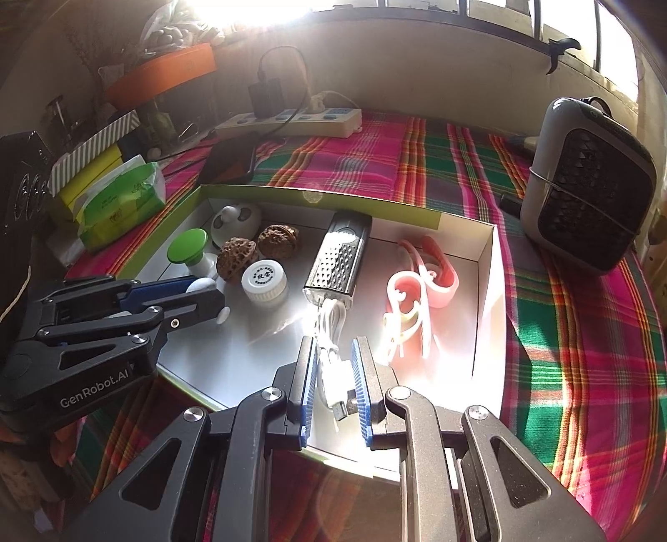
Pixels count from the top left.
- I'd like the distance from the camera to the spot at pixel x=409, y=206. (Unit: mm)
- 150 mm
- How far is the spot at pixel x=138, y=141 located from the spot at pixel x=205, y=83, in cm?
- 19.7 cm
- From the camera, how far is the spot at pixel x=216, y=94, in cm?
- 43.5 cm
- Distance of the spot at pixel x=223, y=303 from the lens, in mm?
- 143 mm
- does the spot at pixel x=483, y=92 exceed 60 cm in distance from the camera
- nope
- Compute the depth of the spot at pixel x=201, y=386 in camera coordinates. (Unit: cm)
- 12.6 cm
